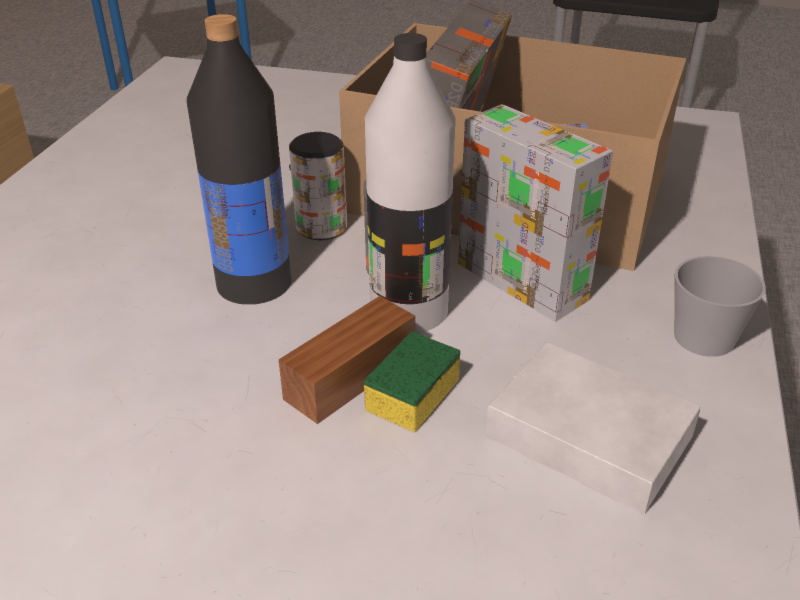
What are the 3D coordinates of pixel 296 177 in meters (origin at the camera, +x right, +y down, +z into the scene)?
(-0.125, -0.148, 1.035)

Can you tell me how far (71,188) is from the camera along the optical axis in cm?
119.0

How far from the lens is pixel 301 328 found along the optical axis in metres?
0.939

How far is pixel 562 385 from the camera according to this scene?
806 mm

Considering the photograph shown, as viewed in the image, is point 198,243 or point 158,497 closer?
point 158,497

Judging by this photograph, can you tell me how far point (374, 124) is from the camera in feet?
2.643

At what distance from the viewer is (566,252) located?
89.4 centimetres

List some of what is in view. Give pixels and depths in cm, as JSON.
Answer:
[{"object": "cup", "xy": [707, 318], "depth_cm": 86.3}, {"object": "box", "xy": [531, 208], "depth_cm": 90.3}]

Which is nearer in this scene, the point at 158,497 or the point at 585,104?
the point at 158,497

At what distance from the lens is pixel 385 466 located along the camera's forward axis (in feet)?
2.554

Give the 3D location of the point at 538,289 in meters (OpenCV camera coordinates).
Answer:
(0.153, -0.012, 0.946)

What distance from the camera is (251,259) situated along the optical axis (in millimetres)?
938

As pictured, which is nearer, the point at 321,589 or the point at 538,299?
the point at 321,589

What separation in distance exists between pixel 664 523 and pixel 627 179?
0.403m

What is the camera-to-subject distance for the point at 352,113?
1.046 metres

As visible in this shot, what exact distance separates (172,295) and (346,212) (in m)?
0.244

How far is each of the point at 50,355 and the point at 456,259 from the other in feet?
1.555

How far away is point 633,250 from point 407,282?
0.296m
